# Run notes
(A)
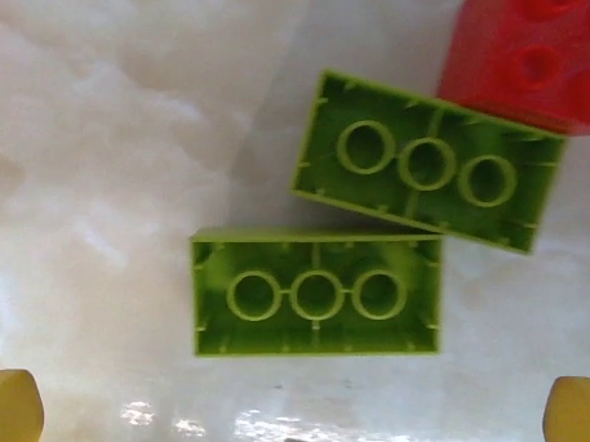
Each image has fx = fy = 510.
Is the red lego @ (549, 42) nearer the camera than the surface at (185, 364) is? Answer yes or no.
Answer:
Yes
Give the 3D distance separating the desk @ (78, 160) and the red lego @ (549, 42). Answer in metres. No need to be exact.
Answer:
0.12 m
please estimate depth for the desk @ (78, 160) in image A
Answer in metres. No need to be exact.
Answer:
0.15 m
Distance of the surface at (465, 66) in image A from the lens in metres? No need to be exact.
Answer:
0.12 m
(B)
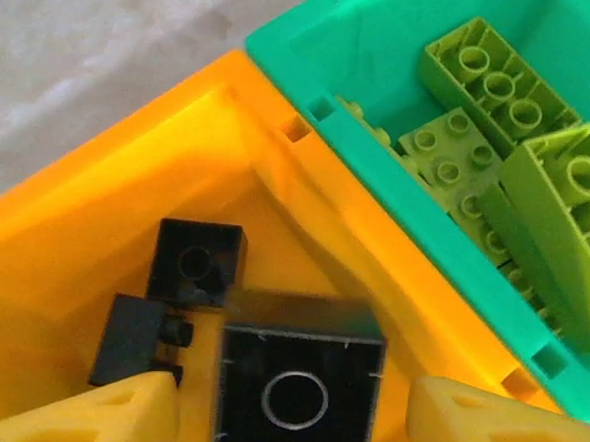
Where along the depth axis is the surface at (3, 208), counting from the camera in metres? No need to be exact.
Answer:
0.14 m
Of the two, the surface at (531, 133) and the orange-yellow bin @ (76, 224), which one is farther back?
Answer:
The surface at (531, 133)
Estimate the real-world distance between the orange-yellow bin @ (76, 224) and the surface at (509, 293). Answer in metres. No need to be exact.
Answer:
0.13 m
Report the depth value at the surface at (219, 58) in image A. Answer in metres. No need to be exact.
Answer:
0.14 m
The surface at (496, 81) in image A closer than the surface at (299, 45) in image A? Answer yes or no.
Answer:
Yes
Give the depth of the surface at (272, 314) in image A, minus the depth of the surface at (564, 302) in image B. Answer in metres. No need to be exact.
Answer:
-0.03 m
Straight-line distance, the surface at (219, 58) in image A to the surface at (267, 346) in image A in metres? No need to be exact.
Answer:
0.08 m
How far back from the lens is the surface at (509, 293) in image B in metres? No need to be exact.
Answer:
0.13 m
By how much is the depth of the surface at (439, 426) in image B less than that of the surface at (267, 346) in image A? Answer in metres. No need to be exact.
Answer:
0.05 m
